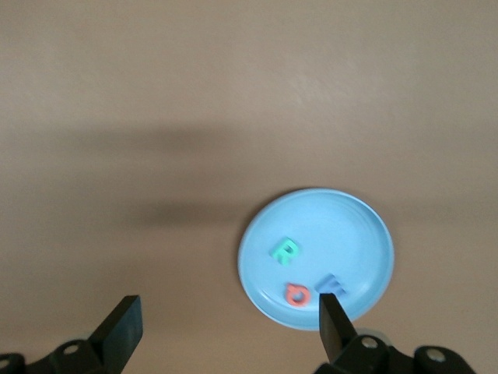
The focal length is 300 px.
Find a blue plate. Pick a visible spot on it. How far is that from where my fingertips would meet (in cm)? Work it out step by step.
Where the fingertips would meet: pixel (231, 298), depth: about 16.4 cm
Blue plate: pixel (317, 241), depth: about 39.8 cm
Ahead = object depth - fingertip depth = 39.8 - 16.4 = 23.4 cm
Right of the fingertips: about 9.8 cm
Down from the fingertips: about 1.1 cm
Total distance = sqrt(ahead^2 + right^2 + down^2) = sqrt(23.4^2 + 9.8^2 + 1.1^2) = 25.4 cm
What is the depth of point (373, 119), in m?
0.360
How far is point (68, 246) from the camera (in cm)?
40.4
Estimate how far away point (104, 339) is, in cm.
11.3
